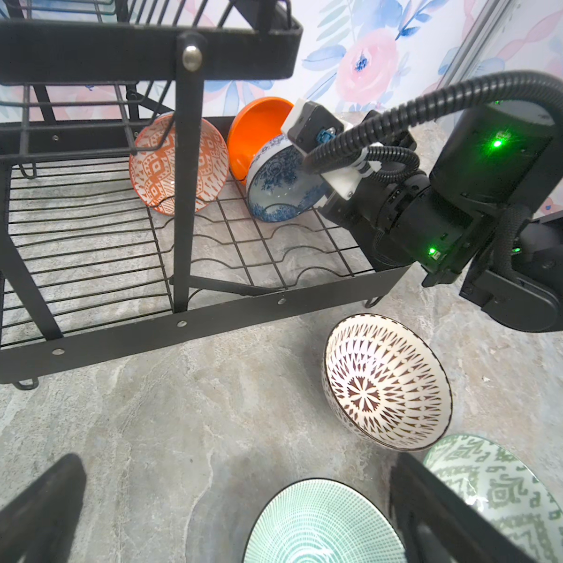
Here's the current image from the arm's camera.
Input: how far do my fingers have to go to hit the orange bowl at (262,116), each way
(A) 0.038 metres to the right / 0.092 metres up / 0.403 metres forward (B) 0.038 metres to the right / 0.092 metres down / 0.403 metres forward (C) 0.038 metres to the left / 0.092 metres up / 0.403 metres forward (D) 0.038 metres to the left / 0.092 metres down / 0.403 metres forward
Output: (A)
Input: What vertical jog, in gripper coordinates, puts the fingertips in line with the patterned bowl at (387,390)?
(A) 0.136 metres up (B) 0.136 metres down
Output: (B)
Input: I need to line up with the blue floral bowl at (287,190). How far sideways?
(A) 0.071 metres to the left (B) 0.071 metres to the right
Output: (B)
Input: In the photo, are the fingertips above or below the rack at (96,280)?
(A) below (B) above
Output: (A)
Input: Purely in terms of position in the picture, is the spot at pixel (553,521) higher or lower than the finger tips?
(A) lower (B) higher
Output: (A)
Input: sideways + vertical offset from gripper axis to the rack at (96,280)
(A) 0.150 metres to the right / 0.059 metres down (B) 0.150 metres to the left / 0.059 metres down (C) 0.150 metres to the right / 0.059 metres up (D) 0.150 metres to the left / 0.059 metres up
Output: (B)
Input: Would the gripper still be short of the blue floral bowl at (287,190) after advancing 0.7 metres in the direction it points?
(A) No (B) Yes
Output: (A)
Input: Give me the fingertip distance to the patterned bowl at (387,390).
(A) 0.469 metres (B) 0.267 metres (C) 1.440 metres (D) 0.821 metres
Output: (B)
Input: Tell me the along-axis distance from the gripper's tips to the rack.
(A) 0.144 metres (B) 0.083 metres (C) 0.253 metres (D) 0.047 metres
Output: (C)
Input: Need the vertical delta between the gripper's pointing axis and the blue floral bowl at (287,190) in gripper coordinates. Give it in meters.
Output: 0.009 metres up.
